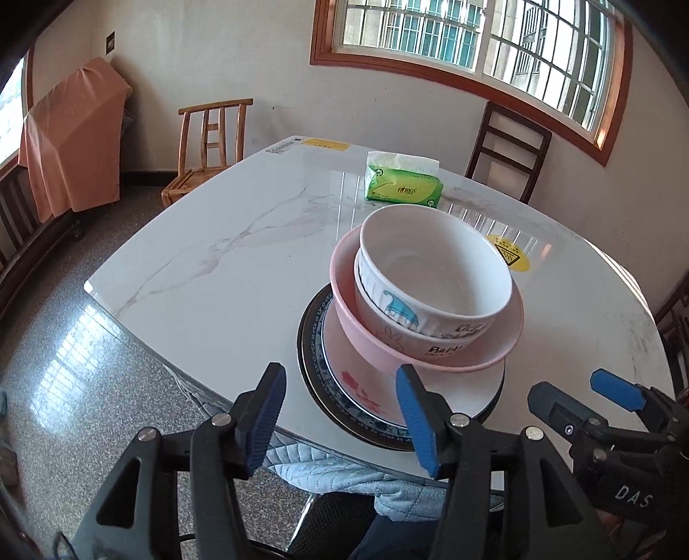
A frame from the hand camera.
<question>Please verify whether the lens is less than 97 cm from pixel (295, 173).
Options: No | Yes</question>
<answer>Yes</answer>
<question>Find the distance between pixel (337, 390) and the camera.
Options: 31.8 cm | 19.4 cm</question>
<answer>19.4 cm</answer>
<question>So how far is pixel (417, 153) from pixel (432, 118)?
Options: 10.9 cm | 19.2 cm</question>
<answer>19.2 cm</answer>
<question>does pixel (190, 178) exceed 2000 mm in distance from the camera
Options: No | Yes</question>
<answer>No</answer>
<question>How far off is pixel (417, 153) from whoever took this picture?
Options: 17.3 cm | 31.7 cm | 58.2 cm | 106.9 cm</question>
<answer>106.9 cm</answer>
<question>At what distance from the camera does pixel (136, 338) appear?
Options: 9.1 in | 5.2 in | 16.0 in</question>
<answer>9.1 in</answer>
